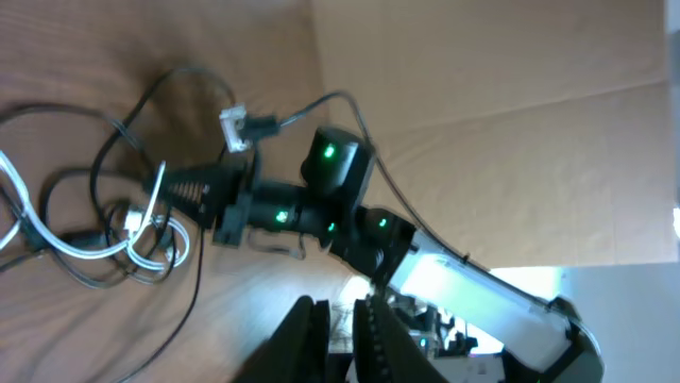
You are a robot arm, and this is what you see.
- the spot at 268,204 distance from viewpoint: 35.3cm
- the spot at 65,72 observed depth: 32.7cm
- Euclidean distance the spot at 19,75 to the spot at 268,204: 23.8cm
